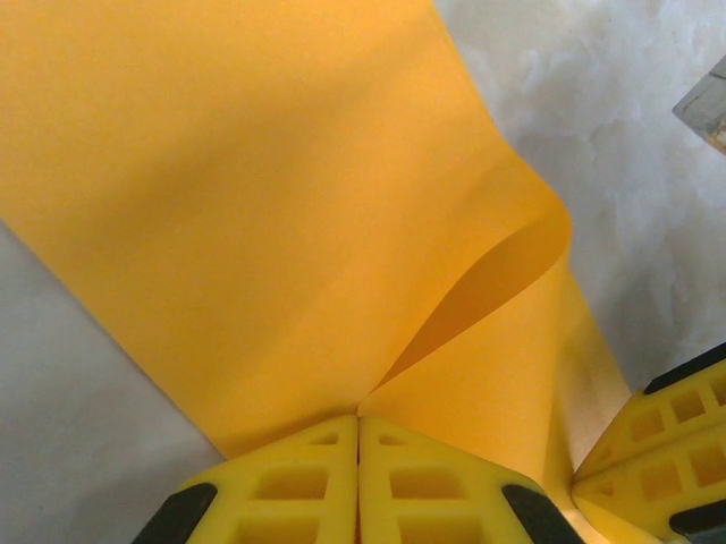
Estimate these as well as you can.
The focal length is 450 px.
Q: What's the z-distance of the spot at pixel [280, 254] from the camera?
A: approximately 8.8cm
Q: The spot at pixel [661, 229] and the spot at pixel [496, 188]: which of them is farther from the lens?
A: the spot at pixel [661, 229]
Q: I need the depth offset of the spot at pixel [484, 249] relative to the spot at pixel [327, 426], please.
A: approximately 2.9cm
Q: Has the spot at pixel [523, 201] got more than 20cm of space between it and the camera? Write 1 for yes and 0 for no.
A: 0
